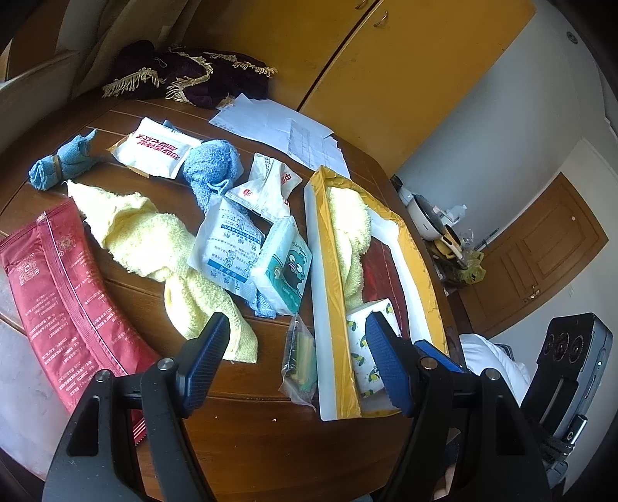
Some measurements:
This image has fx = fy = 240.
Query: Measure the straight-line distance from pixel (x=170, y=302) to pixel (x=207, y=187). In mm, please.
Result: 116 millimetres
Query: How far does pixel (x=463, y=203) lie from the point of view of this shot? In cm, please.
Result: 155.6 centimetres
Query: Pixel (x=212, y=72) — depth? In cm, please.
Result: 32.9 centimetres
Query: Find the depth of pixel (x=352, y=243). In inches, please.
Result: 9.0 inches
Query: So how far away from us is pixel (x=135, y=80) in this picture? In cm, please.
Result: 24.9 centimetres
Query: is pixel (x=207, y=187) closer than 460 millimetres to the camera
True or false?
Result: true
